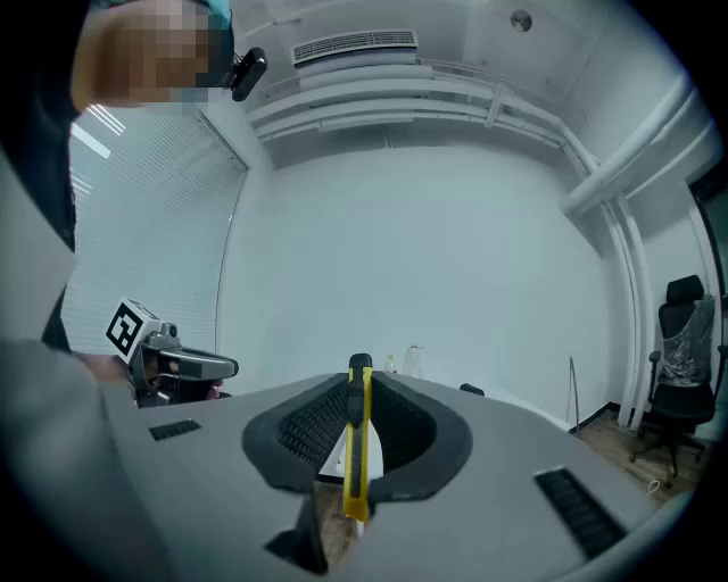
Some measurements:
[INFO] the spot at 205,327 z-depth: 76.9 cm
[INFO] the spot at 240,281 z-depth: 106.5 cm
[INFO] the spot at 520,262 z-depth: 97.9 cm
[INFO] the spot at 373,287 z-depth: 106.8 cm
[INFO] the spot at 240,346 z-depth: 99.7 cm
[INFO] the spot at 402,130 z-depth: 133.6 cm
